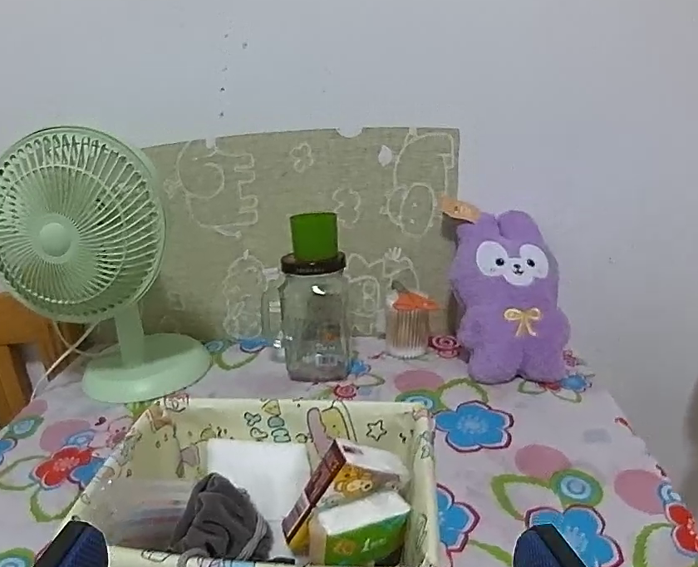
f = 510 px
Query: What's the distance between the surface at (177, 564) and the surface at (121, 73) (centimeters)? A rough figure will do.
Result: It's about 65 centimeters.
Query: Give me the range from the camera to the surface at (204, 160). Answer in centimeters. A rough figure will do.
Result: 66 centimeters from the camera.
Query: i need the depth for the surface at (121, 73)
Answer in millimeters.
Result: Estimated at 622 millimeters.
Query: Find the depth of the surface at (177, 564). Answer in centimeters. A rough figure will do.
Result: Approximately 19 centimeters.
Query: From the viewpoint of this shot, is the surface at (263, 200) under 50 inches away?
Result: Yes.
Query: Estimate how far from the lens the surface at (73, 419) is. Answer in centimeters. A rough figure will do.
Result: Roughly 51 centimeters.
